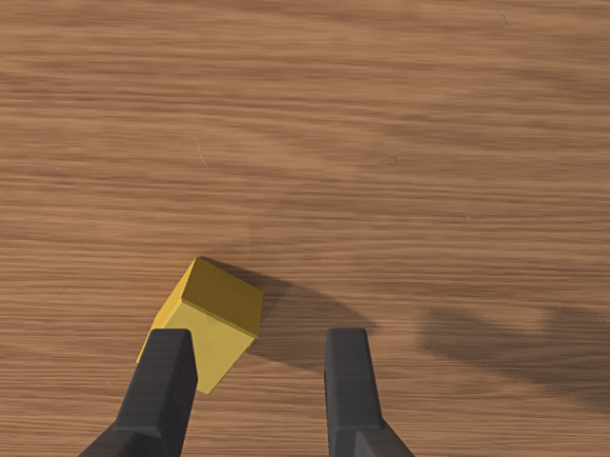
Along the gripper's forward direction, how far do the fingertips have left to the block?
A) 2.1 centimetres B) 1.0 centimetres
A) 2.1 centimetres
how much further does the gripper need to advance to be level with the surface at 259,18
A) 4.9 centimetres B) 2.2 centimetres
A) 4.9 centimetres
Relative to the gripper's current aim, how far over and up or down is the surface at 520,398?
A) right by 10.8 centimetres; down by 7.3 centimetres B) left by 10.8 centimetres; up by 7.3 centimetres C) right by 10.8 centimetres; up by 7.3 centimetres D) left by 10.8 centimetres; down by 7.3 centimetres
A) right by 10.8 centimetres; down by 7.3 centimetres
